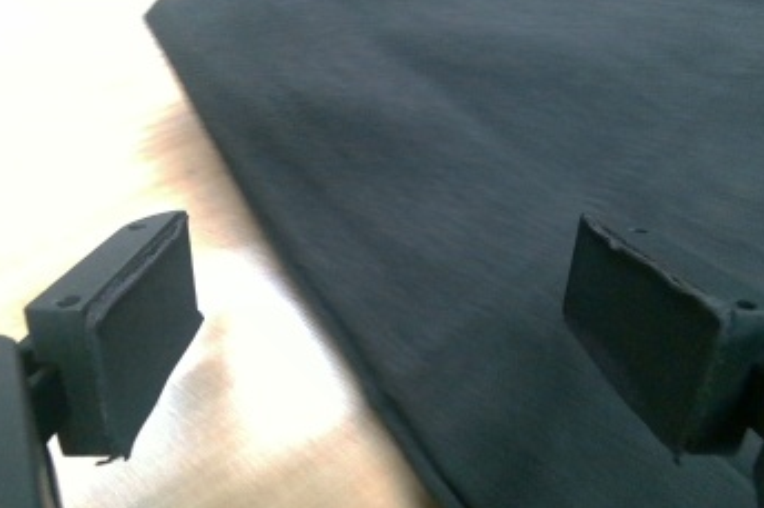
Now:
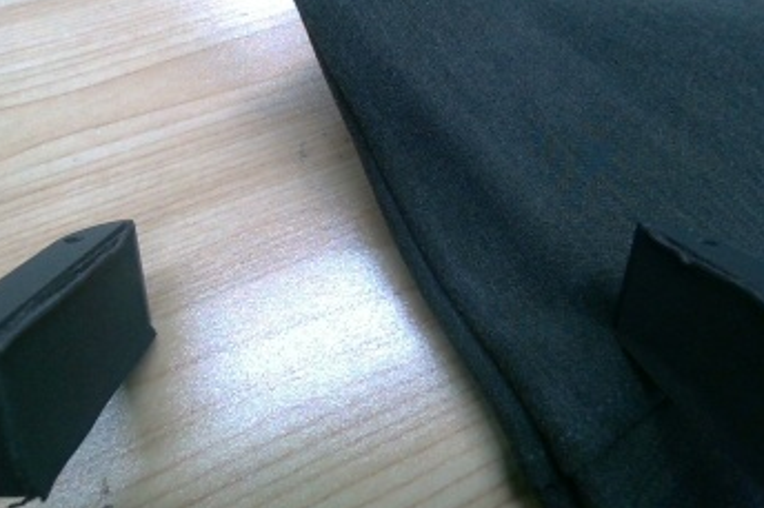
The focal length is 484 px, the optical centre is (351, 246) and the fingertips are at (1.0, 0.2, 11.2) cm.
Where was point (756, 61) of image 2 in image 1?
[545, 69]
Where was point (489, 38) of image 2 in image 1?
[333, 60]
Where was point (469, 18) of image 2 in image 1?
[314, 46]
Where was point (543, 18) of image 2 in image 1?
[380, 42]
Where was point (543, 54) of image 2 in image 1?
[381, 69]
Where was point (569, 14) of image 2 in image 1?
[403, 38]
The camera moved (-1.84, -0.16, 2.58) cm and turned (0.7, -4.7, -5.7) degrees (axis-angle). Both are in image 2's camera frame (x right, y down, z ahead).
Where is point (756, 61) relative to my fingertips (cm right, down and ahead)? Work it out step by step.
In image 1: (545, 69)
Lens distortion: small
Without the rotation = (545, 69) rotated by (-0.7, 4.7, 5.7) degrees = (609, 92)
Shift in x = 609 − 756 = -147 px
Pixels from centre = 609 − 351 = 258 px
Depth = (focal length × move right − pixels from centre × move ahead) ÷ shift = (484 × (-1.84) − 258 × 2.58) ÷ (-147) = (-890.56 − 665.64) ÷ (-147) = -1556.2 ÷ (-147) = 10.6 cm
Right of the camera = (x − centre x) × depth ÷ focal length = (756 − 351) × 10.6 ÷ 484 = 8.9 cm
Down from the camera = (y − centre y) × depth ÷ focal length = (61 − 246) × 10.6 ÷ 484 = -4.1 cm
From the fingertips = (right, down, depth) − fingertips = (8.9, -4.1, 10.6) − (1.0, 0.2, 11.2) = (7.9, -4.3, -0.6) cm
Between the fingers? no
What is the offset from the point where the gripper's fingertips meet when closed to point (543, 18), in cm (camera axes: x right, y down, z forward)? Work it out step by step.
In image 1: (380, 42)
Lens distortion: small
Without the rotation = (380, 42) rotated by (-0.7, 4.7, 5.7) degrees = (440, 53)
Shift in x = 440 − 543 = -103 px
Pixels from centre = 440 − 351 = 89 px
Depth = (focal length × move right − pixels from centre × move ahead) ÷ shift = (484 × (-1.84) − 89 × 2.58) ÷ (-103) = (-890.56 − 229.62) ÷ (-103) = -1120.18 ÷ (-103) = 10.9 cm
Right of the camera = (x − centre x) × depth ÷ focal length = (543 − 351) × 10.9 ÷ 484 = 4.3 cm
Down from the camera = (y − centre y) × depth ÷ focal length = (18 − 246) × 10.9 ÷ 484 = -5.1 cm
From the fingertips = (right, down, depth) − fingertips = (4.3, -5.1, 10.9) − (1.0, 0.2, 11.2) = (3.3, -5.3, -0.3) cm
Between the fingers? no
